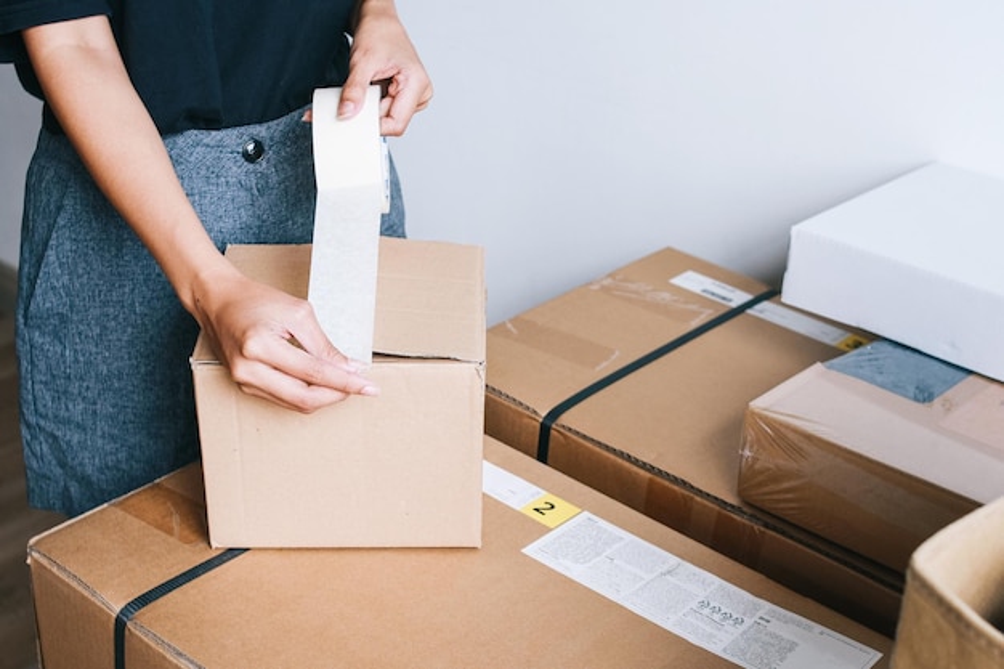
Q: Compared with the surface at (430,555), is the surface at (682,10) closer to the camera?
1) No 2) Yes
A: 1)
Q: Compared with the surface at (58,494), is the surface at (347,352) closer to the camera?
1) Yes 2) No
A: 1)
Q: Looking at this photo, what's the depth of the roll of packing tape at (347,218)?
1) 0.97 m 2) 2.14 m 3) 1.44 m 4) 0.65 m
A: 3)
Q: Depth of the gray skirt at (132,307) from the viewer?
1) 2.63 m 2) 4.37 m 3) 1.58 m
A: 3)
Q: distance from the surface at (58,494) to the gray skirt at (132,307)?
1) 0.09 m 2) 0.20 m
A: 2)
